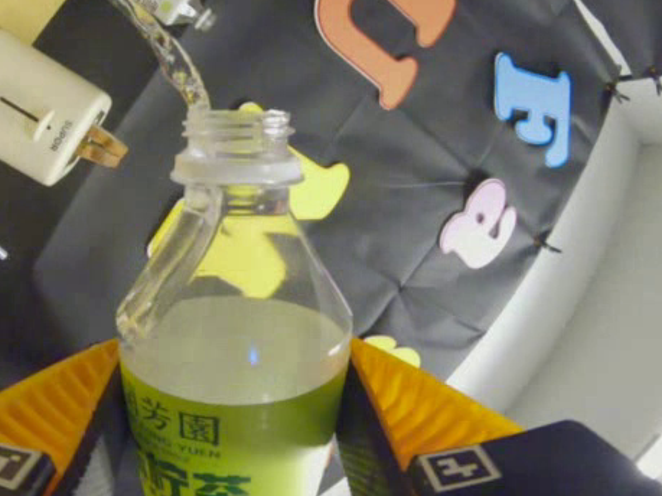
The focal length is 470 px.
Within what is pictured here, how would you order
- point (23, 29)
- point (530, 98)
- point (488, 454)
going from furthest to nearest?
point (530, 98)
point (23, 29)
point (488, 454)

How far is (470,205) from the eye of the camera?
110.1 cm

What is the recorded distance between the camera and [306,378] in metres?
0.11

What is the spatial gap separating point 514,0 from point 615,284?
1225mm

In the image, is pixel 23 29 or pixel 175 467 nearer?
pixel 175 467

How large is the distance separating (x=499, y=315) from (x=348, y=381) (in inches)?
53.97

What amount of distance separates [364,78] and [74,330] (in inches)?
31.01

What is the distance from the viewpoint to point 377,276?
105.1 cm

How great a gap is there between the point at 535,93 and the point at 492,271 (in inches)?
21.88

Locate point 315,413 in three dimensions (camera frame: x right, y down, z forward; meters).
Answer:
(-0.002, 0.051, 0.118)

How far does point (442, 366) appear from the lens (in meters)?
1.30

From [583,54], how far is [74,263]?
144.6cm

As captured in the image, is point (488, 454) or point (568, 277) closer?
point (488, 454)

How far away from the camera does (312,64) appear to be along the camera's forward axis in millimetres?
782

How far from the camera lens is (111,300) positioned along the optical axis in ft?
2.57

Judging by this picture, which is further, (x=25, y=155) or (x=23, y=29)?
(x=23, y=29)

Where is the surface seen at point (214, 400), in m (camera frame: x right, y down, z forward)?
(-0.026, 0.043, 0.104)

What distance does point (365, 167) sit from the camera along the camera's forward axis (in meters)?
0.93

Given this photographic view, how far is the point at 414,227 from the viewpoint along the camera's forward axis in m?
1.05

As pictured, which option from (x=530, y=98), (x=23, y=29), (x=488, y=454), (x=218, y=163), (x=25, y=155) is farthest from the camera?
(x=530, y=98)

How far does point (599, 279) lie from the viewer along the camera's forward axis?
1599 mm

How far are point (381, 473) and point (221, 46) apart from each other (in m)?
0.77

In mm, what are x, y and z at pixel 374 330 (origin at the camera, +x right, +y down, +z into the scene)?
(109, 233, 1114)
